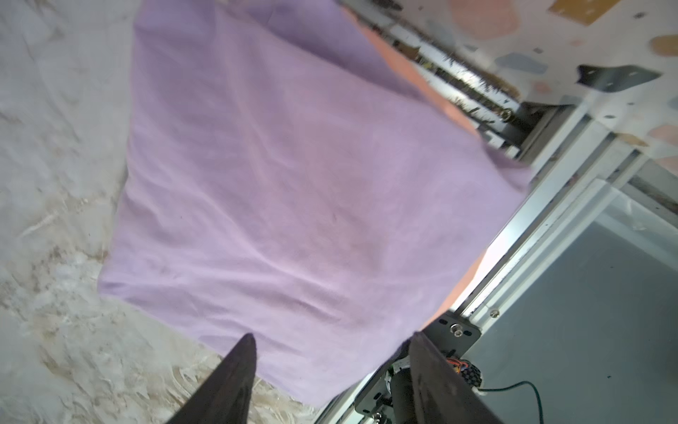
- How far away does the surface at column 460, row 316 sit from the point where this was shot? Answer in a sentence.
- The camera is 27.0 cm from the surface at column 460, row 316.
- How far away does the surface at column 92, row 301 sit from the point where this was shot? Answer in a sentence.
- The camera is 29.7 cm from the surface at column 92, row 301.
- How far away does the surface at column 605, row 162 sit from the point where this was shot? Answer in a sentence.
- The camera is 21.0 cm from the surface at column 605, row 162.
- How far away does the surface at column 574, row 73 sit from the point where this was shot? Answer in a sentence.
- The camera is 16.4 cm from the surface at column 574, row 73.
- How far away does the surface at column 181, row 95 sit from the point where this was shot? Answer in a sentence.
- The camera is 13.5 cm from the surface at column 181, row 95.
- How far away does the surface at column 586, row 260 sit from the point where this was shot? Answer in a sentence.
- The camera is 24.7 cm from the surface at column 586, row 260.
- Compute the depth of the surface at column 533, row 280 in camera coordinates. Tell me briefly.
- About 25.4 cm.
